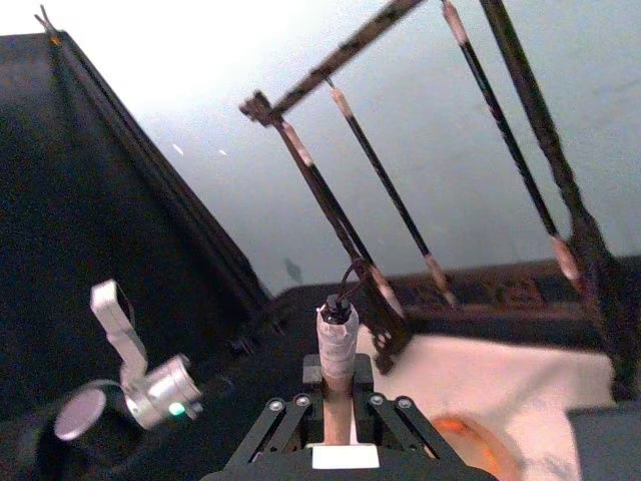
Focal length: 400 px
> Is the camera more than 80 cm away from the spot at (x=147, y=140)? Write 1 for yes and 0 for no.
1
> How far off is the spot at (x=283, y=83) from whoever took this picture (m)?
0.62
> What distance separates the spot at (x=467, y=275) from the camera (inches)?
15
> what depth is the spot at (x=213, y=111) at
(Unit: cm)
80
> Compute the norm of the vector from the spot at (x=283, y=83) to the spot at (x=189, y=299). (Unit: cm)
65
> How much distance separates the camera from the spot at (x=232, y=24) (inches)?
25
